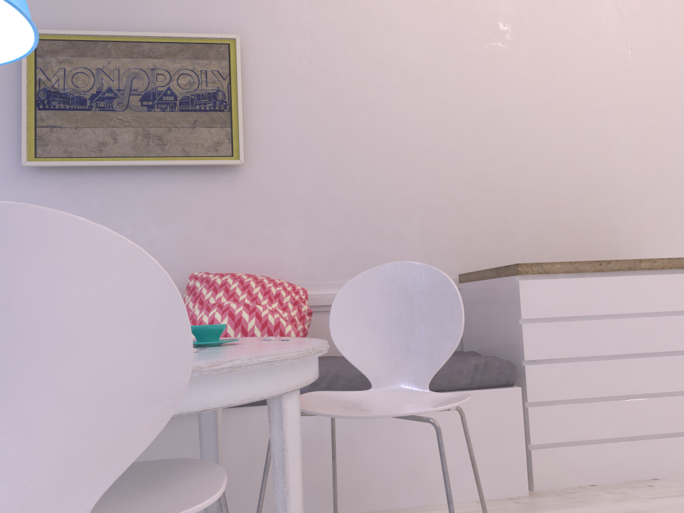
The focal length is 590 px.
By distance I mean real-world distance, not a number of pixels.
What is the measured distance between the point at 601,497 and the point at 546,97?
1976mm

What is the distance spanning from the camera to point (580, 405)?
2241 mm

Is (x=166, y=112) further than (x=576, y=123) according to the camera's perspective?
No

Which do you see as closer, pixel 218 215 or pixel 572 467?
pixel 572 467

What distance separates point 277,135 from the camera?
9.43ft

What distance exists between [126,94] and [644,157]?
265 centimetres

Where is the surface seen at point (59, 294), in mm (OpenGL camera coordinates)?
(-332, -44, -698)

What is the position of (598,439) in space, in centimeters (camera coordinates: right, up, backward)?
(98, -70, -226)

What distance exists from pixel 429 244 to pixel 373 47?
1035mm

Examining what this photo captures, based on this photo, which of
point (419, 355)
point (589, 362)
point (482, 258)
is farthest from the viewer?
point (482, 258)

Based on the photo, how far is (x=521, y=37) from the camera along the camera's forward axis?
123 inches

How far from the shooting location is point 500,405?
7.04 ft

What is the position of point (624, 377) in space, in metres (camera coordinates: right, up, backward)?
(1.09, -0.47, -2.28)

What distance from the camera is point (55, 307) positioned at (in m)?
0.69

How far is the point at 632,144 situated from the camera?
3.16 metres

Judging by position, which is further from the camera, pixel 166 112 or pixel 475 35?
pixel 475 35

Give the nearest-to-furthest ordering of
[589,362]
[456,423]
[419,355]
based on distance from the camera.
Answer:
[419,355] < [456,423] < [589,362]

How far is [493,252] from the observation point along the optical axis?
2.98 metres

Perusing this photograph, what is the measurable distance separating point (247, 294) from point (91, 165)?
959 millimetres

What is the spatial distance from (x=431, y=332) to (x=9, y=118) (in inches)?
85.7

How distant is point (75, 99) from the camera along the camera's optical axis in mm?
2682

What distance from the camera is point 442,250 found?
2.94 meters

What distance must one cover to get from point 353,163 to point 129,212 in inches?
42.6
